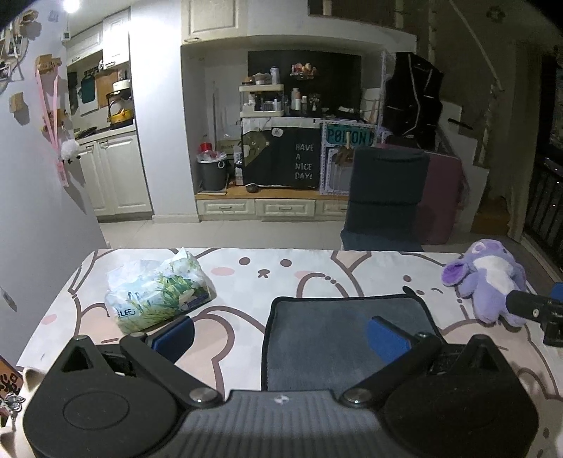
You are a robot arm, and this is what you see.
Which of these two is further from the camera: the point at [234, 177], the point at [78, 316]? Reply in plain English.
It would be the point at [234, 177].

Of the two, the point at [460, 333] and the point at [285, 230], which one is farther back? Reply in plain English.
The point at [285, 230], I'd say.

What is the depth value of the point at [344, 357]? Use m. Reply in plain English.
0.358 m or so.

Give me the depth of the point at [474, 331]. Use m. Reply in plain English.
I'd estimate 0.384 m.

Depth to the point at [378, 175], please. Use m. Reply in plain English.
The camera is 1.069 m from the point at [378, 175].

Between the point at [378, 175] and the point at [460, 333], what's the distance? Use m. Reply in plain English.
About 0.852 m, straight-line.

